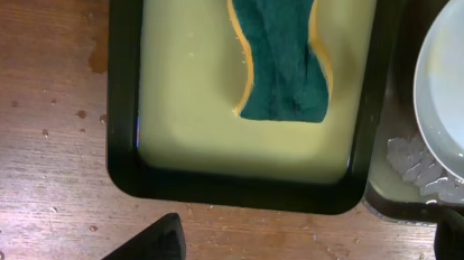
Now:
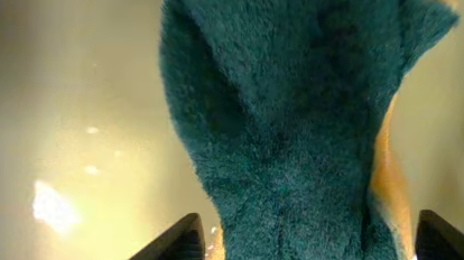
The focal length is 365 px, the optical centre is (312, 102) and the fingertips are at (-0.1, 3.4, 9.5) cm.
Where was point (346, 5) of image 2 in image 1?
out of view
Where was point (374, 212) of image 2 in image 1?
[310, 49]
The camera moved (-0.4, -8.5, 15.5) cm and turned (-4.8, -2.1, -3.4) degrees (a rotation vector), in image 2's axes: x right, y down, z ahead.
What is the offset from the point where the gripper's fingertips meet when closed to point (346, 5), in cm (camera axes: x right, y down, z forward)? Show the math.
Match in image 1: out of view, so can't triangulate
Depth by eye ≈ 8.4 cm
Right of the camera = (x − centre x) × depth / focal length = (346 − 312) × 8.4 / 365 = 0.8 cm
Down from the camera = (y − centre y) × depth / focal length = (5 − 102) × 8.4 / 365 = -2.2 cm
From the fingertips = (right, down, depth) − fingertips = (0.8, -2.2, 8.4) − (-0.1, 3.4, 9.5) = (0.9, -5.6, -1.1) cm
Between the fingers? no
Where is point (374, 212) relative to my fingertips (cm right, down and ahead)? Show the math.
Match in image 1: (310, 49)
Lens distortion: small
Corrected for the turn = (310, 49) rotated by (4.8, 2.1, 3.4) degrees = (328, 18)
Disparity in y = 18 − 212 = -194 px
Pixels from centre = 18 − 102 = -84 px
Depth = (focal length × move down − pixels from centre × move ahead) / disparity = (365 × (-8.5) − (-84) × 15.5) / (-194) = (-3102.5 − (-1302)) / (-194) = -1800.5 / (-194) = 9.3 cm
Right of the camera = (x − centre x) × depth / focal length = (374 − 312) × 9.3 / 365 = 1.6 cm
Down from the camera = (y − centre y) × depth / focal length = (212 − 102) × 9.3 / 365 = 2.8 cm
From the fingertips = (right, down, depth) − fingertips = (1.6, 2.8, 9.3) − (-0.1, 3.4, 9.5) = (1.7, -0.6, -0.2) cm
Between the fingers? yes
